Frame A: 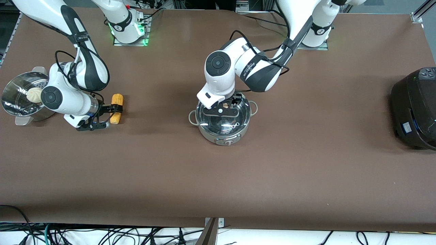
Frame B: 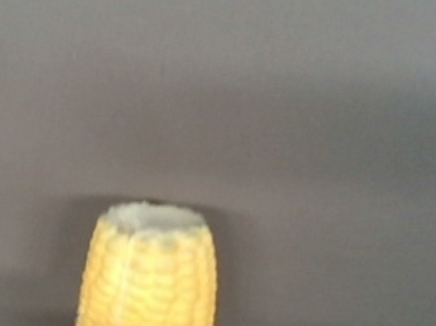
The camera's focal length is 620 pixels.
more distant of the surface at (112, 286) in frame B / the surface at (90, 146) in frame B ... the surface at (90, 146) in frame B
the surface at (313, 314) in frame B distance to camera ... 22.7 centimetres
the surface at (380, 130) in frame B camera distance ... 20.9 centimetres
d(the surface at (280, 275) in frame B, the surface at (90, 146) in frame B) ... 8.0 centimetres
